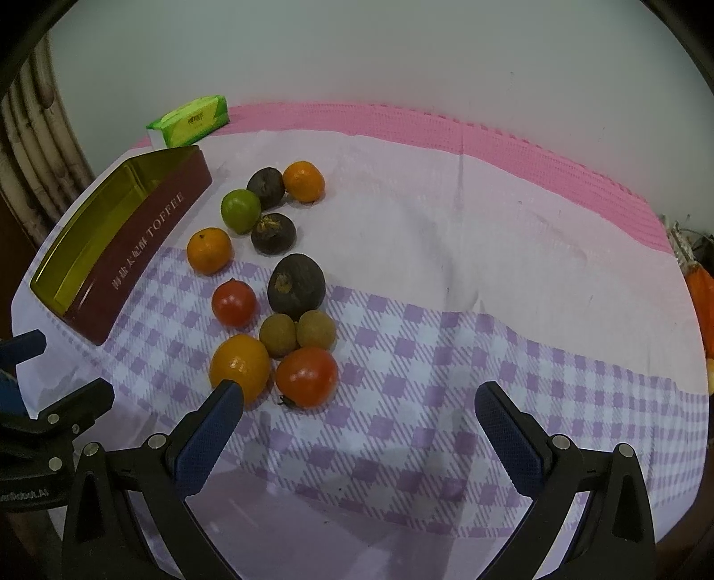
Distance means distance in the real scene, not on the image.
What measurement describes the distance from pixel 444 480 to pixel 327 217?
21.6 centimetres

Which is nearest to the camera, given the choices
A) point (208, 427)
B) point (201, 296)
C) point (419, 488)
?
point (208, 427)

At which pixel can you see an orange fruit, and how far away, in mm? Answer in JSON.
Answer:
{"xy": [240, 363], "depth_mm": 132}

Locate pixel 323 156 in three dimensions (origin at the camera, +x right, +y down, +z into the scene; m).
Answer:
(-0.042, -0.173, 0.293)

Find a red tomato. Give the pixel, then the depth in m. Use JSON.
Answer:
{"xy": [306, 376], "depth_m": 0.133}

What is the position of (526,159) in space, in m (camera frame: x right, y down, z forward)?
(0.257, -0.217, 0.322)

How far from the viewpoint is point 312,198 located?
236 millimetres

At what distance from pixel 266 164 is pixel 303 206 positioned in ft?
0.348

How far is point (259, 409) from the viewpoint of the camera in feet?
0.483

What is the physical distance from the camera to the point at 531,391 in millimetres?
152

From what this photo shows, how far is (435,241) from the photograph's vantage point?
8.49 inches

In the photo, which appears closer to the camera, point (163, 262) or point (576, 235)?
point (163, 262)

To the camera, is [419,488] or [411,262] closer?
[419,488]

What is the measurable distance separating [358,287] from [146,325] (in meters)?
0.175

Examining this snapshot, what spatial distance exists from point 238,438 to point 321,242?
0.157m

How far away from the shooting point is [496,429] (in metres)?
0.086

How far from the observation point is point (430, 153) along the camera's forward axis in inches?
11.97

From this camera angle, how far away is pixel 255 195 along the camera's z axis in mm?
212

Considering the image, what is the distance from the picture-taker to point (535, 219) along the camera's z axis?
0.244 metres
